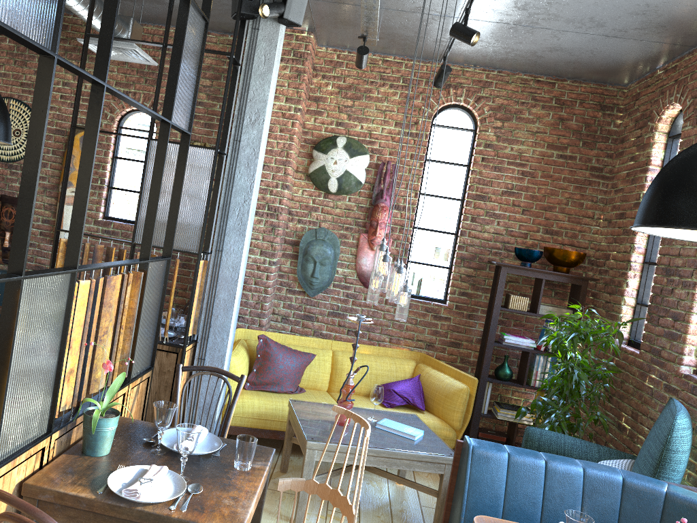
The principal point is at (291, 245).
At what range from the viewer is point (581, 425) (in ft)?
12.8

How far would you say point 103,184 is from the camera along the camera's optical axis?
5666 millimetres

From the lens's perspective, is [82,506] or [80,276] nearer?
[82,506]

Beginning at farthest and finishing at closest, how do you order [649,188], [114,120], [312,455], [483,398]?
[114,120] → [483,398] → [312,455] → [649,188]

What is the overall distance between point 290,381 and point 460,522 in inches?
82.7

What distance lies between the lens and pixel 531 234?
5.21 meters

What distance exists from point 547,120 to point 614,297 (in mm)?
1599

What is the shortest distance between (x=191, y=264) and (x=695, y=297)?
12.8 ft

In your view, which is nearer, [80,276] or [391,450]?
[391,450]

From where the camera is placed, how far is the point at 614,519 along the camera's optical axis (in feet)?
8.84

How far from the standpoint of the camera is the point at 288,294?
18.0ft

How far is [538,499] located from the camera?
2.74 meters

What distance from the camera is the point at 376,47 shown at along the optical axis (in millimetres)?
5179

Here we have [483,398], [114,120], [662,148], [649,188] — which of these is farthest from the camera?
[114,120]

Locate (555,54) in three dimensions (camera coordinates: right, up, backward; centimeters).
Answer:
(203, 148, -464)

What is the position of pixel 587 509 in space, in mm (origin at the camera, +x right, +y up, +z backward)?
(1346, -1195, -2720)

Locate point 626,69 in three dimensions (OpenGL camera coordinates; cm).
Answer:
(261, 138, -469)

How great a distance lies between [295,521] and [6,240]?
3.87m

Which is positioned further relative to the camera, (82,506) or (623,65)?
(623,65)

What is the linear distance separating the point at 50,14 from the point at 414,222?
4127 mm

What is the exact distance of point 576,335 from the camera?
397cm

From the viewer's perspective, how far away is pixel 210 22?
17.2 feet

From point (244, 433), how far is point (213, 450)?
1.96 m
